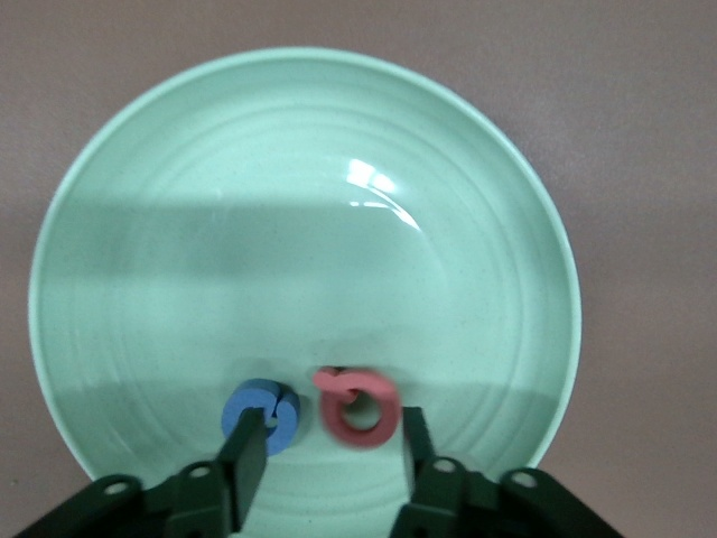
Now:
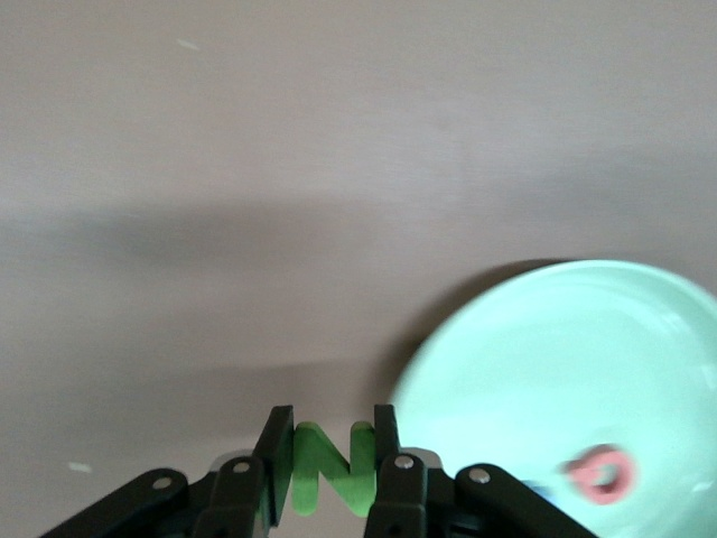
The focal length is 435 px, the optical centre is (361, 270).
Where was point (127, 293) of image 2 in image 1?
out of view
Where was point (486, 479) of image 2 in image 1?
on the gripper
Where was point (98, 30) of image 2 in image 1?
out of view
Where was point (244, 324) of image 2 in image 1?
out of view
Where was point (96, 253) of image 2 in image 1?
out of view
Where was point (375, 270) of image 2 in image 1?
[83, 65]
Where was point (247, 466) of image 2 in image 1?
on the gripper
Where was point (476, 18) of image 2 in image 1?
out of view
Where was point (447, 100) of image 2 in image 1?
out of view
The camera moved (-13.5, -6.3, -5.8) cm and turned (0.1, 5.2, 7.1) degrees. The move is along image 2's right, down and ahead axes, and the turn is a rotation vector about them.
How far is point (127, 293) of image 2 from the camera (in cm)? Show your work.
Match in image 1: out of view, so can't triangulate
Depth ≈ 20.2 cm
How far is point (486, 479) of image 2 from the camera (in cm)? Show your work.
Match in image 1: it moves with the camera, so can't triangulate
Depth ≈ 10.5 cm
